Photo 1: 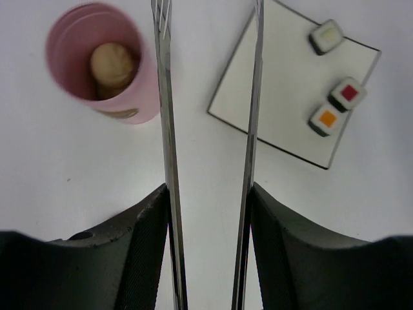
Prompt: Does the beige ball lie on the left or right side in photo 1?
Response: Left

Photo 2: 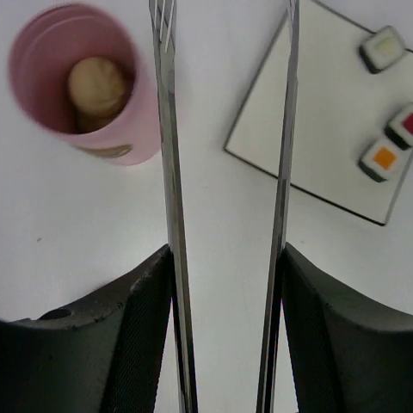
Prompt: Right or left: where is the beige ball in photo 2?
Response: Left

